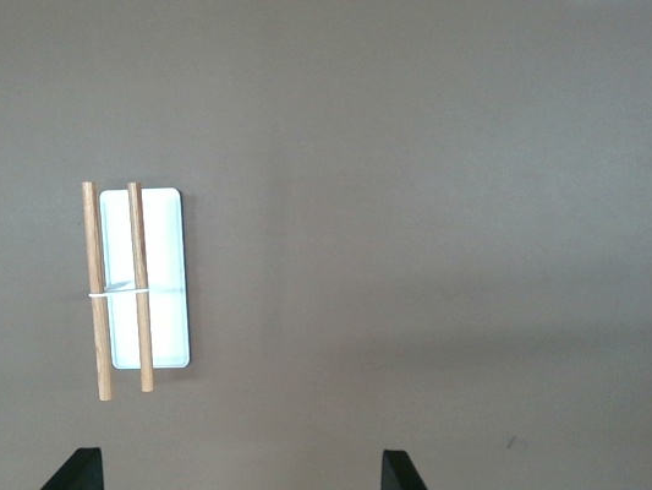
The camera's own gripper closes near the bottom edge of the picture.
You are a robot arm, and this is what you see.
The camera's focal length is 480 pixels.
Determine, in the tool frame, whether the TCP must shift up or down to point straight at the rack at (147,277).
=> up
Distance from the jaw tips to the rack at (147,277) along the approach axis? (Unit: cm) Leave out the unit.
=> 42.2
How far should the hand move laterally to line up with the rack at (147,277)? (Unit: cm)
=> left 14.2
